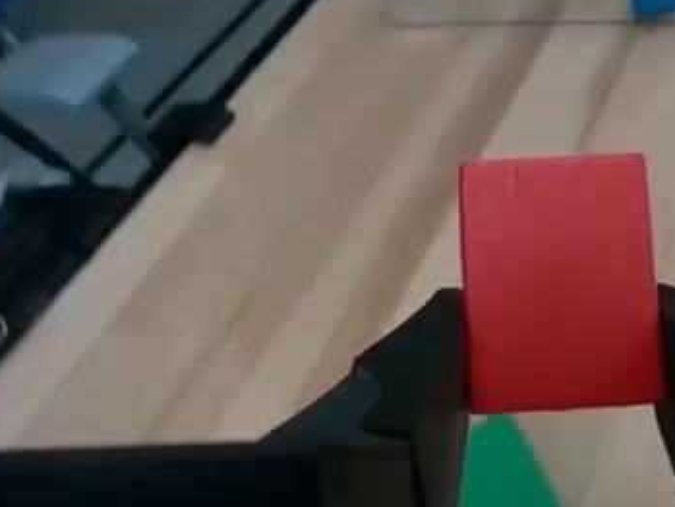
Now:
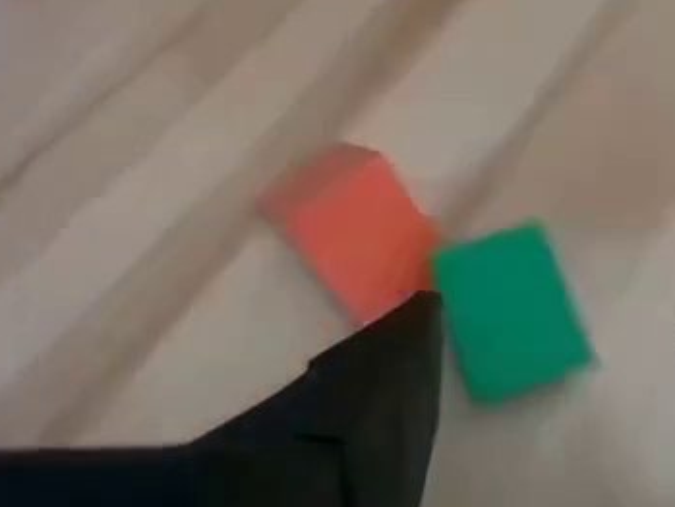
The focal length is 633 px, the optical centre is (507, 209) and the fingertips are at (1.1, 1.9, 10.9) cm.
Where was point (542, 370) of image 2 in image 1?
out of view
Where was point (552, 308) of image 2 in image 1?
[533, 489]
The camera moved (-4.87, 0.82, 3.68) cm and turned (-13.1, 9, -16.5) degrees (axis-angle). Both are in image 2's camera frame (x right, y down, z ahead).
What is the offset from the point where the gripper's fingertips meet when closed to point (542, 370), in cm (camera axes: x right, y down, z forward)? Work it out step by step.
In image 1: out of view, so can't triangulate
Depth by eye ~ 14.2 cm
Right of the camera = (x - centre x) * depth / focal length = (542 - 507) * 14.2 / 633 = 0.8 cm
Down from the camera = (y - centre y) * depth / focal length = (370 - 209) * 14.2 / 633 = 3.6 cm
From the fingertips = (right, down, depth) - fingertips = (0.8, 3.6, 14.2) - (1.1, 1.9, 10.9) = (-0.3, 1.7, 3.3) cm
Between the fingers? no
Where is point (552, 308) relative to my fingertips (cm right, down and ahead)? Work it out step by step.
In image 1: (533, 489)
Lens distortion: small
With the camera's turn undone = (533, 489) rotated by (13.1, -9, 16.5) degrees = (379, 316)
Disparity in x = 379 - 552 = -173 px
Pixels from centre = 379 - 507 = -128 px
Depth = (focal length * move right - pixels from centre * move ahead) / disparity = (633 * (-4.87) - (-128) * 3.68) / (-173) = (-3082.71 - (-471.04)) / (-173) = -2611.67 / (-173) = 15.1 cm
Right of the camera = (x - centre x) * depth / focal length = (552 - 507) * 15.1 / 633 = 1.1 cm
Down from the camera = (y - centre y) * depth / focal length = (308 - 209) * 15.1 / 633 = 2.4 cm
From the fingertips = (right, down, depth) - fingertips = (1.1, 2.4, 15.1) - (1.1, 1.9, 10.9) = (0.0, 0.5, 4.2) cm
Between the fingers? no
